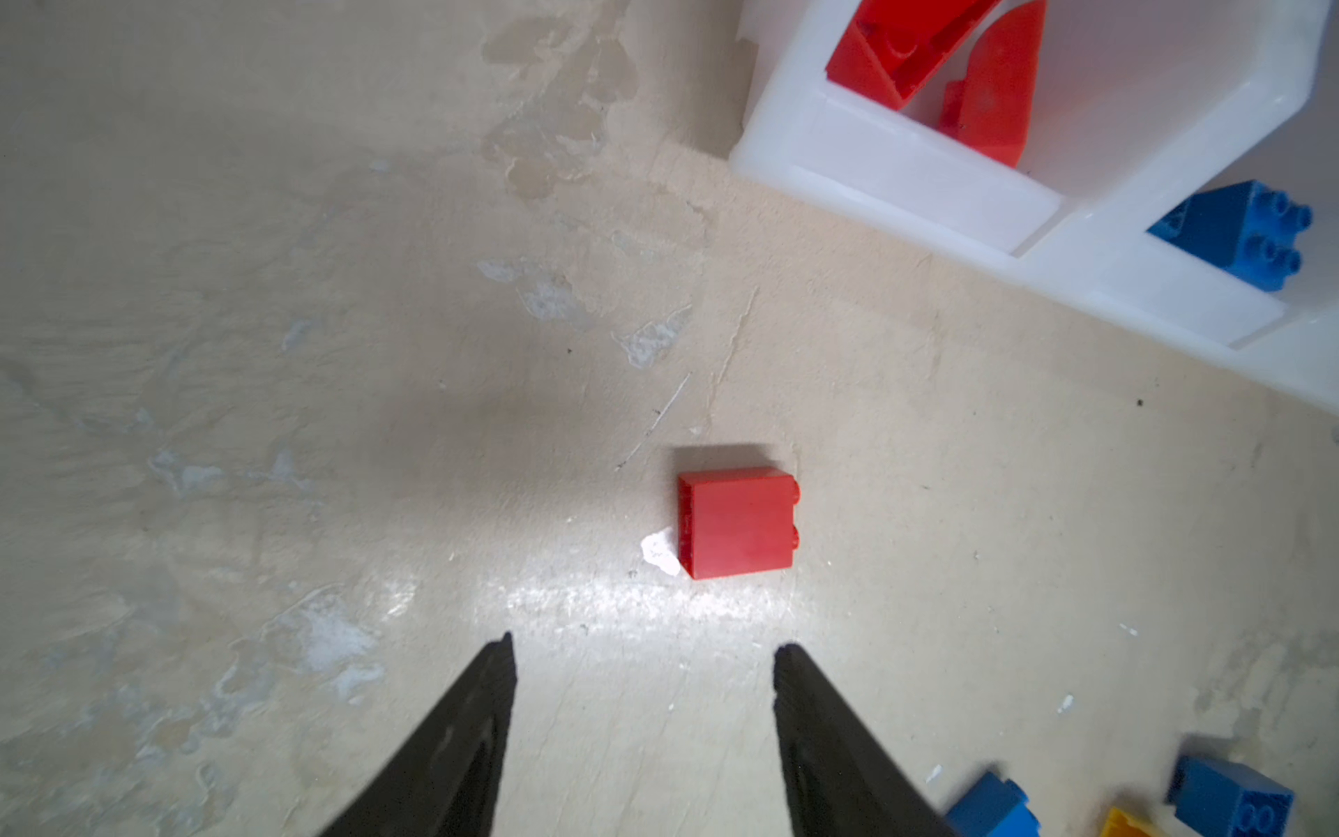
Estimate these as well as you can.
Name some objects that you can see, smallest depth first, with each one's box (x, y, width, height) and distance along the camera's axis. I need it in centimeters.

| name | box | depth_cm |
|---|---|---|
| white plastic bin | [730, 0, 609, 412] | 13.6 |
| red toy block | [679, 467, 121, 113] | 16.0 |
| red toy block | [939, 0, 108, 167] | 16.3 |

